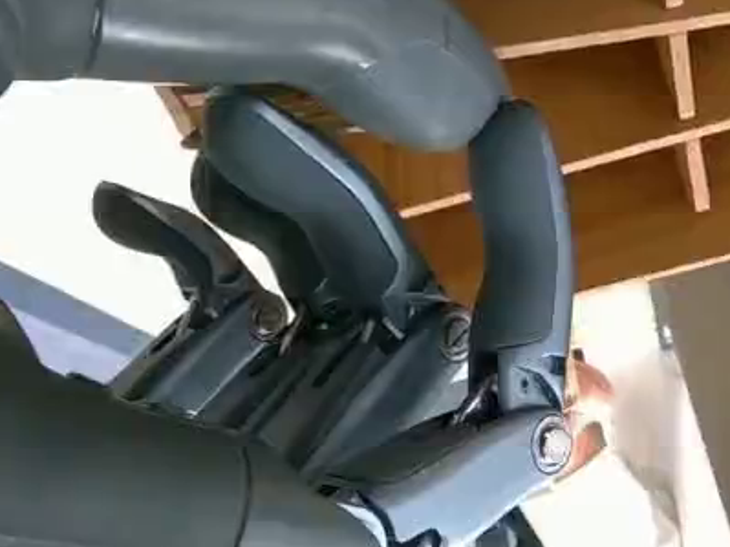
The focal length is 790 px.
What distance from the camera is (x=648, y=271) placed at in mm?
187

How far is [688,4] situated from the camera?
0.483 feet

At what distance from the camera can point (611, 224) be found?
19.6cm

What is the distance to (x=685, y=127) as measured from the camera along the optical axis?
6.49 inches

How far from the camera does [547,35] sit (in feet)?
0.492

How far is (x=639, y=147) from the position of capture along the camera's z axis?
0.168m

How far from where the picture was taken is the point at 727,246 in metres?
0.180

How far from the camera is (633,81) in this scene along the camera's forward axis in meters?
0.175

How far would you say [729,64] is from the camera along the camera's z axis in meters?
0.168
